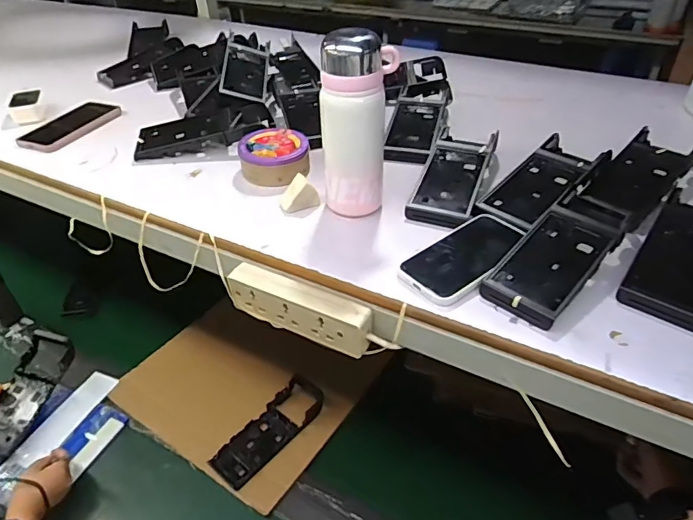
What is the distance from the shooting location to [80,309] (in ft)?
3.871

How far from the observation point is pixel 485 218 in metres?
0.587

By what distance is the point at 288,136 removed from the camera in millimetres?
700

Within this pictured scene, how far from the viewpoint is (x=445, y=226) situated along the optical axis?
592mm

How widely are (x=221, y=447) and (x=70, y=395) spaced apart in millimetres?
356

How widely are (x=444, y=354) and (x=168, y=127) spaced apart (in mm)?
567

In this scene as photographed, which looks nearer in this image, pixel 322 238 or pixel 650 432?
pixel 650 432

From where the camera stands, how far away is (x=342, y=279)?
0.515 metres

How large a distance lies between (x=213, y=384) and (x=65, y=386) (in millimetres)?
308

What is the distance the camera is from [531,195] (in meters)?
0.622

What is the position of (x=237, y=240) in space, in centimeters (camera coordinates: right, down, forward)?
(-13.0, -2.4, 58.3)

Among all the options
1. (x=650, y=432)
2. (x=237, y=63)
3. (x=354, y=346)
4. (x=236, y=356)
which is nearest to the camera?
(x=650, y=432)

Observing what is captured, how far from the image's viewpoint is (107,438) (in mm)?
897

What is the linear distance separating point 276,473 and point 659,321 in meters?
0.622

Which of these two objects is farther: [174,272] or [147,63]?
[147,63]

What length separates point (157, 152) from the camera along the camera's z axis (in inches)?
28.95

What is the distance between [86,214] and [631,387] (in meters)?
0.686

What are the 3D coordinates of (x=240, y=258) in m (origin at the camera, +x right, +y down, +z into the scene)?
(-0.124, -0.002, 0.575)

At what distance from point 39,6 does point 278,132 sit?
1683 millimetres

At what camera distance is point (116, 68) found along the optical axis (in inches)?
40.72

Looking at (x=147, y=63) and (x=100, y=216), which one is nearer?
(x=100, y=216)

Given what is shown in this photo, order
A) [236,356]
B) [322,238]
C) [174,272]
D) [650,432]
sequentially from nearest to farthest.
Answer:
[650,432], [322,238], [174,272], [236,356]

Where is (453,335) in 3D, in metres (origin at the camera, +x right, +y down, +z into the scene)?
(0.105, 0.074, 0.480)
